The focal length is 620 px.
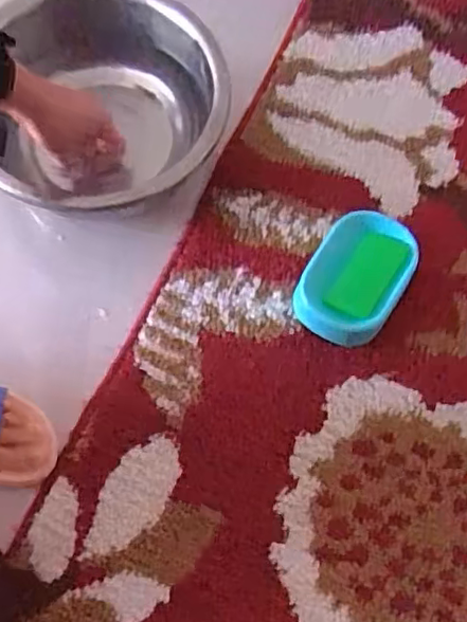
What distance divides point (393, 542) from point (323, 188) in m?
0.417

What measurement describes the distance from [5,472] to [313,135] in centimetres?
52.9

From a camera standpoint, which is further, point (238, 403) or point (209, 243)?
point (209, 243)

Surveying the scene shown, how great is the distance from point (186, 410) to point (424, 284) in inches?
11.79

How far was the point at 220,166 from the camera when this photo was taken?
0.769 metres

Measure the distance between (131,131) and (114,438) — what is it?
1.218 ft

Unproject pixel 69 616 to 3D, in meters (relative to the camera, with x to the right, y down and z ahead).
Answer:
(-0.158, 0.293, 0.549)

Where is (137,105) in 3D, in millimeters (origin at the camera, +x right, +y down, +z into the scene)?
(-115, -235, 790)

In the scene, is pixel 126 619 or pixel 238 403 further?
pixel 238 403

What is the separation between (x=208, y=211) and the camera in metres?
0.747

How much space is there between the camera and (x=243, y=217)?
29.30 inches

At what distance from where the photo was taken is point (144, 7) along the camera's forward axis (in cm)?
75.5

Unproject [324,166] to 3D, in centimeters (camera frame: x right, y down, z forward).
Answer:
(10.9, -16.5, 78.7)

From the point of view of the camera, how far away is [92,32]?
2.545 feet

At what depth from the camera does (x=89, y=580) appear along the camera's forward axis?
564 mm

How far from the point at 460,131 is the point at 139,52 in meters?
0.392

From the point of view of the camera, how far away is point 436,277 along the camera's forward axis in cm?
70.8

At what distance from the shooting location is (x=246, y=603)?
22.07 inches

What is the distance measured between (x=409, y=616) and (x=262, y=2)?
764mm

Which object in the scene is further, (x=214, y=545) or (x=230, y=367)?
(x=230, y=367)

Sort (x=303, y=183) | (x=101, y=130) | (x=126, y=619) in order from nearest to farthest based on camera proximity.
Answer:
(x=126, y=619) < (x=101, y=130) < (x=303, y=183)

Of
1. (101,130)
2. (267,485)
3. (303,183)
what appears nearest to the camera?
(267,485)

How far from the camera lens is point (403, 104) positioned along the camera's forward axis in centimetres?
81.3
